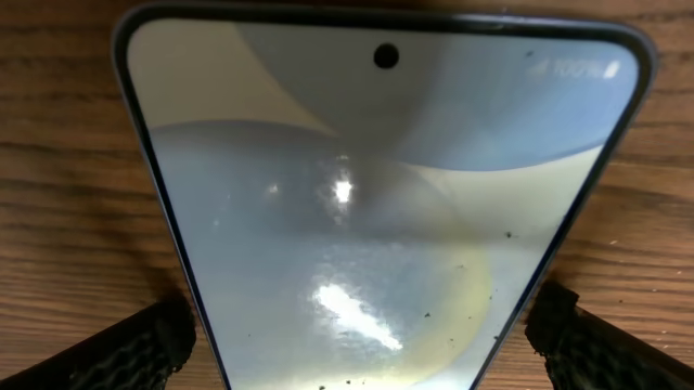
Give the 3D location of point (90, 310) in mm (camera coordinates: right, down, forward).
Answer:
(-70, 31, 95)

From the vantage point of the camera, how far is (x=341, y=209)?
7.0 centimetres

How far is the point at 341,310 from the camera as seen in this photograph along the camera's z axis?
88 mm

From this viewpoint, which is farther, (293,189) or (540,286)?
(540,286)

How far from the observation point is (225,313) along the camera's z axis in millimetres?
89

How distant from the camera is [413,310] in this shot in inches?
3.49

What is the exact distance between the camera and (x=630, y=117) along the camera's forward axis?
61mm

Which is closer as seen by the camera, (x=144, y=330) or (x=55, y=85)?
(x=55, y=85)

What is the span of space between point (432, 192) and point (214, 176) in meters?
0.041

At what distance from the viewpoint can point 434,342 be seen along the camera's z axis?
97 mm

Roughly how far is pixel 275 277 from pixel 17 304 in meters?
0.074

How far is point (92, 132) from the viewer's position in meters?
0.063

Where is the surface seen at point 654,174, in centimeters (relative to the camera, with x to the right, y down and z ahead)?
(6.0, -0.4, 6.8)

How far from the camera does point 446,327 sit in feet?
0.307

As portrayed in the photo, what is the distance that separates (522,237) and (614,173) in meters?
0.021

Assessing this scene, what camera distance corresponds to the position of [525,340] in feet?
0.342

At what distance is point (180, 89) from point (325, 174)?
0.028 m

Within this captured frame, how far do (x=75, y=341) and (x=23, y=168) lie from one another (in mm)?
65

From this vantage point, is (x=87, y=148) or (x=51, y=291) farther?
(x=51, y=291)

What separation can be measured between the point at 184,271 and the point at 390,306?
51 millimetres

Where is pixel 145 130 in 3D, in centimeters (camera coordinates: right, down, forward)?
(-3.5, -1.1, 6.1)
